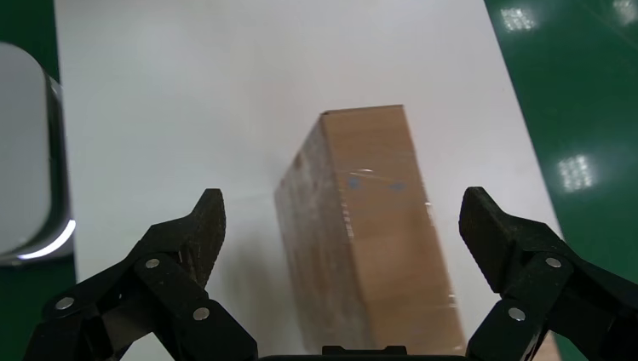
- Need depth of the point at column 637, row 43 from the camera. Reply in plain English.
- From the viewpoint of this photo, the point at column 637, row 43 is 1.438 metres away.
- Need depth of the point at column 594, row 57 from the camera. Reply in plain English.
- From the viewpoint of this photo, the point at column 594, row 57 is 1.394 metres away.
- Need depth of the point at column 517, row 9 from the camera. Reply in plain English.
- From the viewpoint of this photo, the point at column 517, row 9 is 1.392 metres away.
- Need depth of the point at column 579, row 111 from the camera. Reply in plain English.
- From the viewpoint of this photo, the point at column 579, row 111 is 1.339 metres away.
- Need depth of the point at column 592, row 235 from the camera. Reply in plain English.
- From the viewpoint of this photo, the point at column 592, row 235 is 1.254 metres away.
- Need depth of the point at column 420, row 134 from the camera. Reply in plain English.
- From the viewpoint of this photo, the point at column 420, row 134 is 0.463 metres away.
